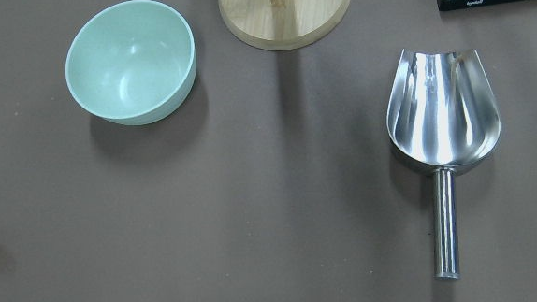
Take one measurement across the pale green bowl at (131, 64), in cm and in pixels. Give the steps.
Actual size ≈ 13.6 cm
Opposite edges: (65, 63), (196, 63)
Size in the image = 196 - 65 = 131 px
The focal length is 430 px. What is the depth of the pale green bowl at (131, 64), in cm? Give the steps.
Distance from the camera = focal length · actual size / size in the image = 430 · 13.6 / 131 = 44.6 cm
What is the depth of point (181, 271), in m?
0.42
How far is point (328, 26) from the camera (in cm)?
46.2
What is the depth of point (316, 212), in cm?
41.7
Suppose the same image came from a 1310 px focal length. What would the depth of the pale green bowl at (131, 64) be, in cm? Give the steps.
Distance from the camera = focal length · actual size / size in the image = 1310 · 13.6 / 131 = 136.0 cm
